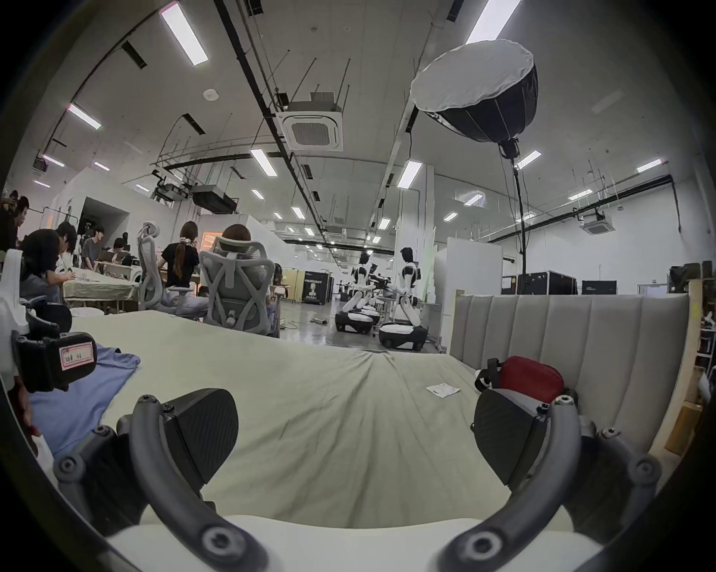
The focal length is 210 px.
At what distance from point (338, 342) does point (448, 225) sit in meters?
5.940

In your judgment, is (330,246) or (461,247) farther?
(330,246)

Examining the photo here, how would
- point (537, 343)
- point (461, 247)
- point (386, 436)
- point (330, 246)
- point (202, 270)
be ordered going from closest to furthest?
point (386, 436) < point (537, 343) < point (202, 270) < point (461, 247) < point (330, 246)

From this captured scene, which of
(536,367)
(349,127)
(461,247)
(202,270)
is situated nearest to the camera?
(536,367)

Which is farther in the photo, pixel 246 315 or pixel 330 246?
pixel 330 246

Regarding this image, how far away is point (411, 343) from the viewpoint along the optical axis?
2.901m

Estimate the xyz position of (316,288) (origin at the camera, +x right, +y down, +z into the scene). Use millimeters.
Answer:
(-1436, 78, 7194)

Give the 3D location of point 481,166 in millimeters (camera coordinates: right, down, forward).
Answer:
(3582, -3485, 4881)

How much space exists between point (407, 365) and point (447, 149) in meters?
5.911

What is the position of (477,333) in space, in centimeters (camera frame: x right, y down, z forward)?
(54.5, 21.9, 86.1)

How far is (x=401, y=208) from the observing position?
5998 millimetres

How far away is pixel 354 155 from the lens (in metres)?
5.477

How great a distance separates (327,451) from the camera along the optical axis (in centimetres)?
31.5

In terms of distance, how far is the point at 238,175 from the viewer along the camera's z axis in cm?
600.3

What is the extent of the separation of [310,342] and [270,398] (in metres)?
2.490

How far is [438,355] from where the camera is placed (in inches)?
41.85

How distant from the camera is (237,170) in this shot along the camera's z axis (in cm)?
578.9

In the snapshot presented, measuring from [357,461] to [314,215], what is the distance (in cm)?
780.8

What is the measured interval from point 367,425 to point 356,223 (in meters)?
7.878

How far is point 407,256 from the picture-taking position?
3.153 metres

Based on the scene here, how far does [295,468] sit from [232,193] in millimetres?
8142

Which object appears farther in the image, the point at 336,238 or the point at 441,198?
the point at 336,238

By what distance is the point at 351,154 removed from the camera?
5.442 meters
